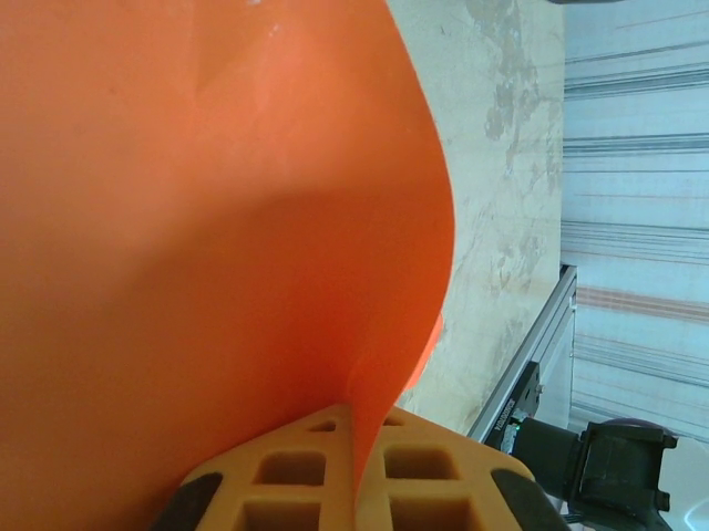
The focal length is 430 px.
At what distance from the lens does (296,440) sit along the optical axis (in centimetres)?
7.3

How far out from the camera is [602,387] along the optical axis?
0.705m

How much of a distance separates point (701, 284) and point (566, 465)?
348mm

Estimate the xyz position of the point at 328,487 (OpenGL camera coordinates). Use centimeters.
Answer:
(-0.3, -3.2, -6.1)

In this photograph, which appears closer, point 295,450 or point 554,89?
point 295,450

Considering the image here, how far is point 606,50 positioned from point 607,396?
530mm

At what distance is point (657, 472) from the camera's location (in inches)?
13.07

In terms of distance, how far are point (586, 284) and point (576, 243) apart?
7.0cm

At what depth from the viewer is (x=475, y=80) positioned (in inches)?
11.37

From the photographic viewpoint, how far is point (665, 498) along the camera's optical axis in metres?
0.320

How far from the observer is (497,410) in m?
0.419

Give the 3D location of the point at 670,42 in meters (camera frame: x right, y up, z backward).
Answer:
(0.344, 0.236, -0.459)

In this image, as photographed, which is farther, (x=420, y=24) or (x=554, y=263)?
(x=554, y=263)

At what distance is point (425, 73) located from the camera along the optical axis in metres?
0.238

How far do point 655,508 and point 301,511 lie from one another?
383mm

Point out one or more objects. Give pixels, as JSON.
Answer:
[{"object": "paper", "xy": [222, 221]}]

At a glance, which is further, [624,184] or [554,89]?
[624,184]

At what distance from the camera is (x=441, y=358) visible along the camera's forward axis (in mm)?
302
